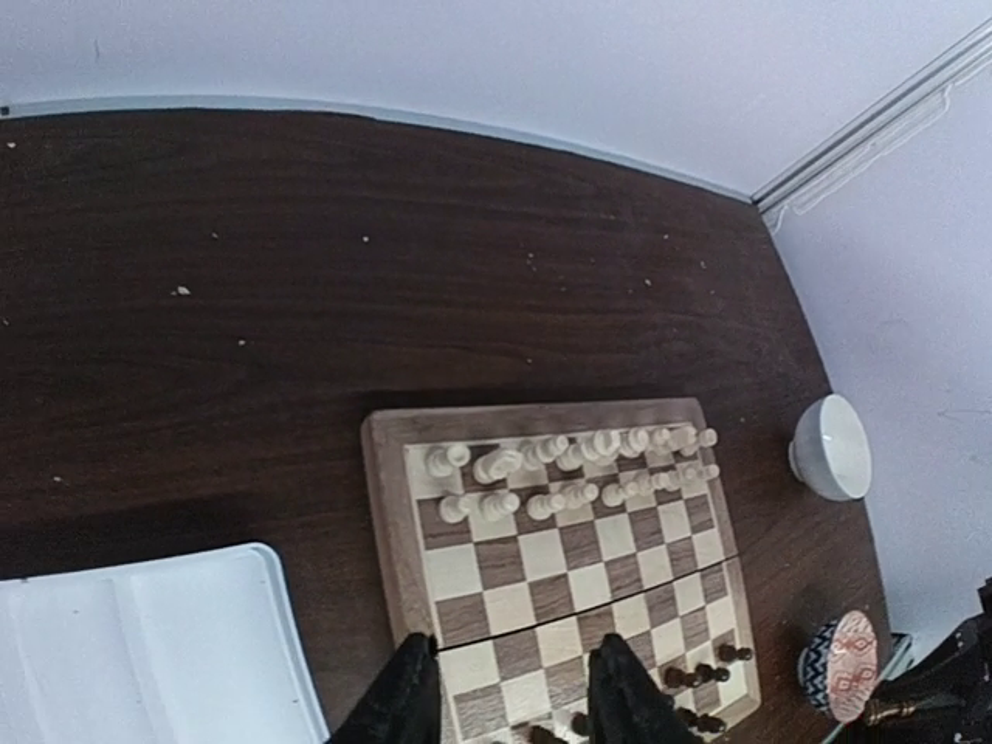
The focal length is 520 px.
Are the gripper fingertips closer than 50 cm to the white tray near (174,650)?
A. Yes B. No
A. Yes

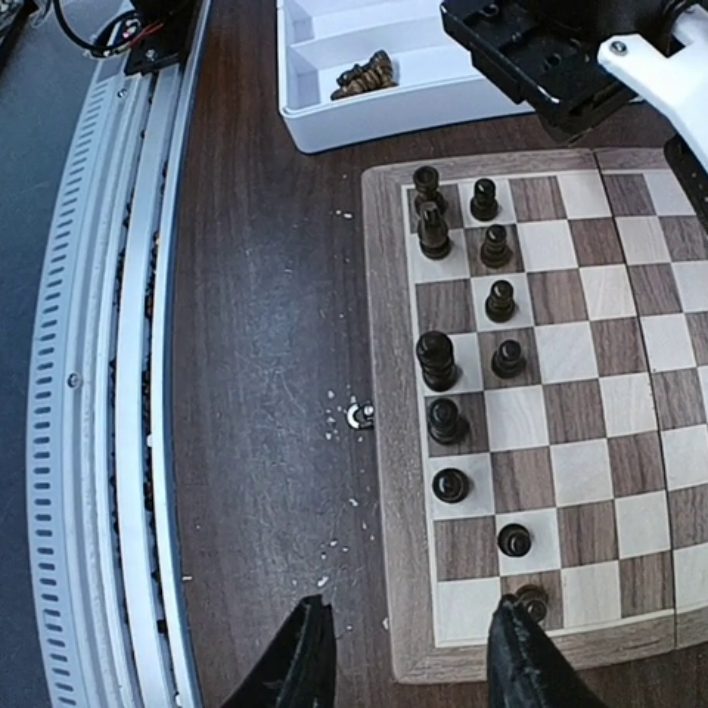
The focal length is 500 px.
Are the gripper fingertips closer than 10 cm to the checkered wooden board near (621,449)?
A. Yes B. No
B. No

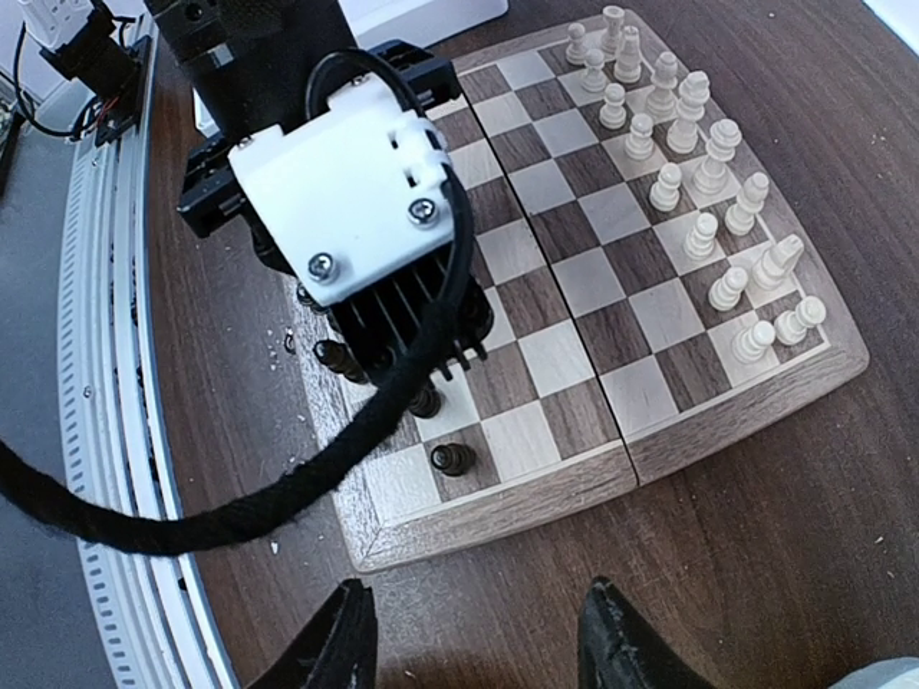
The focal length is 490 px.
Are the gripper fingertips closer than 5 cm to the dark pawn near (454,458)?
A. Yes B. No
B. No

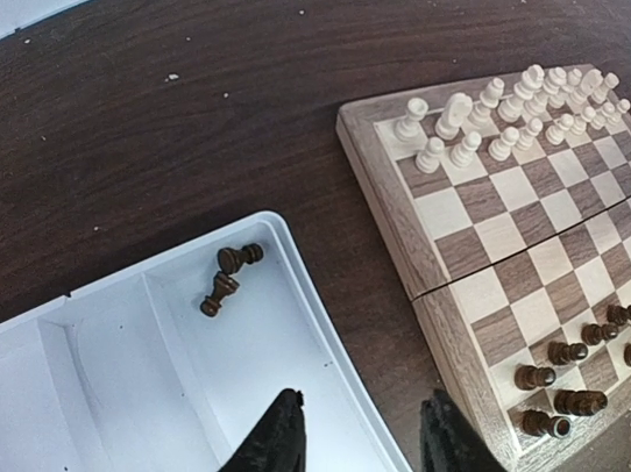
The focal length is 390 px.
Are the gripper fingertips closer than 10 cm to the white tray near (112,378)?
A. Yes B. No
B. No

